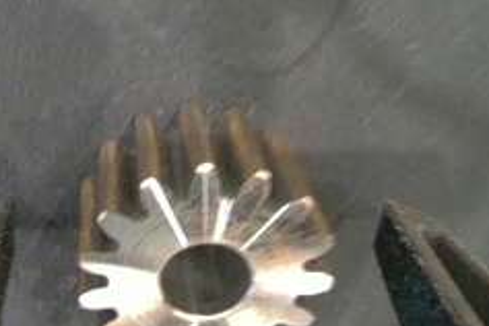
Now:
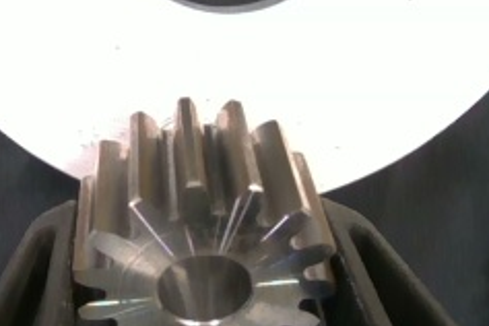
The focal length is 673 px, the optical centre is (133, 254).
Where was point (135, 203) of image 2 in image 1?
moved
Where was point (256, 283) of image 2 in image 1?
moved
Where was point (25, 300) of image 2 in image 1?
on the gripper
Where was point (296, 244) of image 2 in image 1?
moved
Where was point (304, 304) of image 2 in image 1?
on the gripper
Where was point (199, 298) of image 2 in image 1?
moved
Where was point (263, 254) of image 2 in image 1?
moved
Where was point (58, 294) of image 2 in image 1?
on the gripper
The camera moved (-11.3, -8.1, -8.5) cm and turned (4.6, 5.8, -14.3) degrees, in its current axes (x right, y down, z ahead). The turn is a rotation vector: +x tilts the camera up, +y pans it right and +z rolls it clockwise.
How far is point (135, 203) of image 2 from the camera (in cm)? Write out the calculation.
In image 1: it moved, so can't triangulate
Estimated depth ~ 10.0 cm
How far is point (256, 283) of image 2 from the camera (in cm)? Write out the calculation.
In image 1: it moved, so can't triangulate
Estimated depth ~ 10.6 cm
